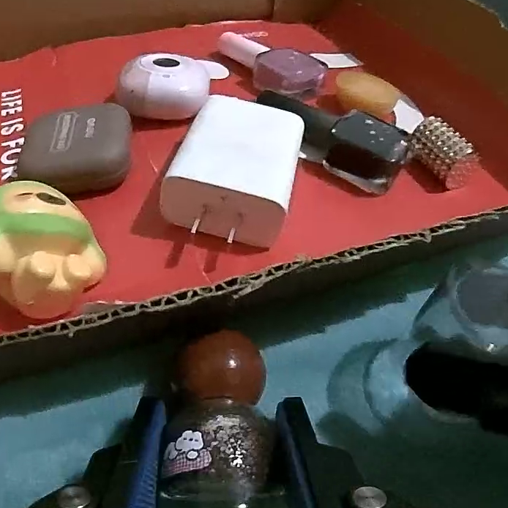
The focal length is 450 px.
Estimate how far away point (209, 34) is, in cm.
29.1
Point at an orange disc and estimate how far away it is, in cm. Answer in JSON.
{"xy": [369, 94], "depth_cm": 22.1}
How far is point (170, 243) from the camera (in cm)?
16.5
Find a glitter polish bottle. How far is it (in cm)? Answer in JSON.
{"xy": [215, 460], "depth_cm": 9.6}
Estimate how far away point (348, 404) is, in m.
0.14
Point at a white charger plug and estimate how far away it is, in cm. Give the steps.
Position in the image: (233, 170)
Edge pixels: (175, 154), (292, 186)
Size in the image = √((292 − 175)² + (186 − 154)²) = 121 px
Physical size ≈ 4.3 cm
Distance = focal length × physical size / size in the image = 450 × 4.3 / 121 = 16.0 cm
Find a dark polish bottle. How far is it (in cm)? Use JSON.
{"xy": [361, 145], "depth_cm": 18.1}
